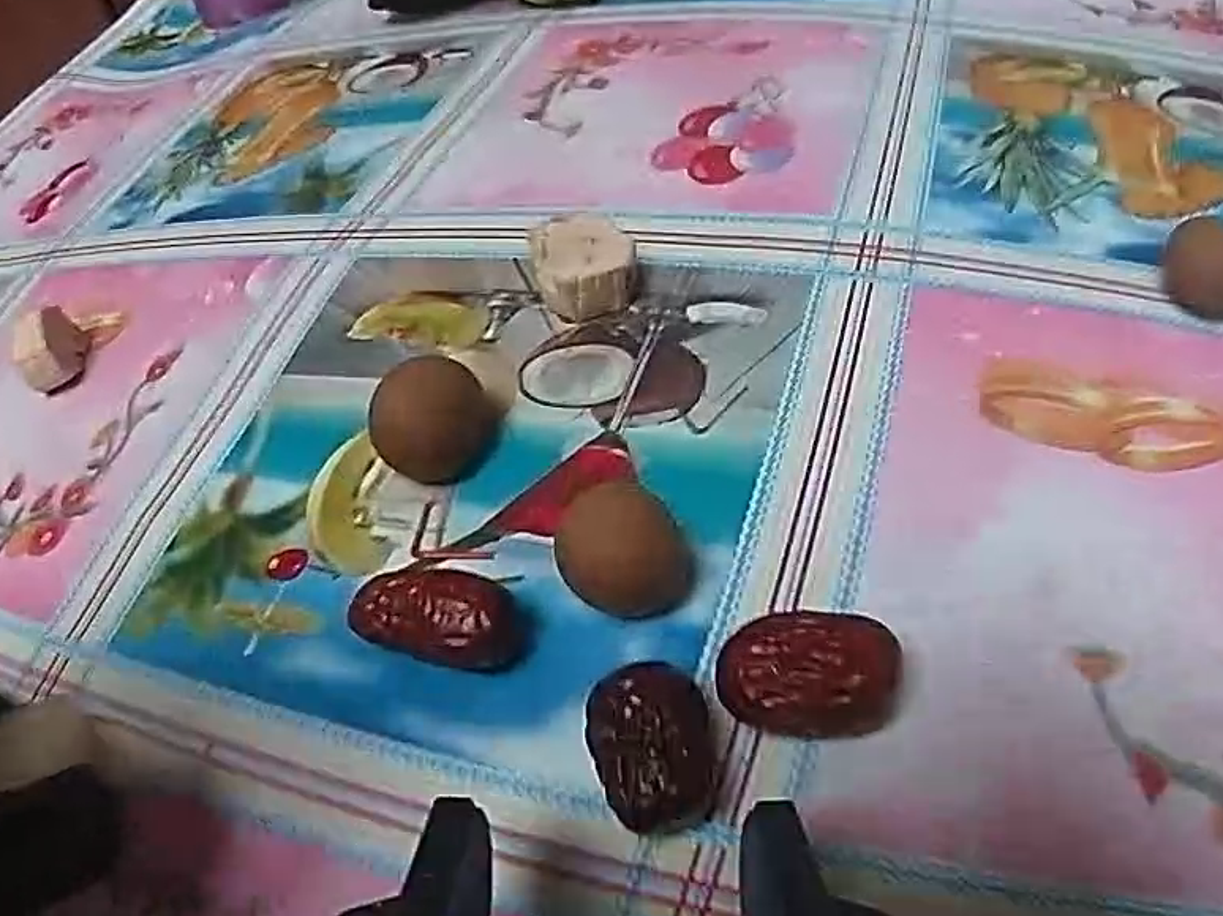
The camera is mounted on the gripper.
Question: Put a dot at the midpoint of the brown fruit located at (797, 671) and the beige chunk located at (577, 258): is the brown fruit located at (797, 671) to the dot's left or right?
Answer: Right.

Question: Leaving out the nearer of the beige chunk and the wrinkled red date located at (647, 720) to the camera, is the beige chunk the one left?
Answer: Yes.

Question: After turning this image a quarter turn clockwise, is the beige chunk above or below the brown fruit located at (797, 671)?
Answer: Above.

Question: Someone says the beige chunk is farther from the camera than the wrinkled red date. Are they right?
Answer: Yes.

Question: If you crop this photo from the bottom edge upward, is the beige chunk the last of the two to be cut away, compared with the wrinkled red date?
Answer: Yes.

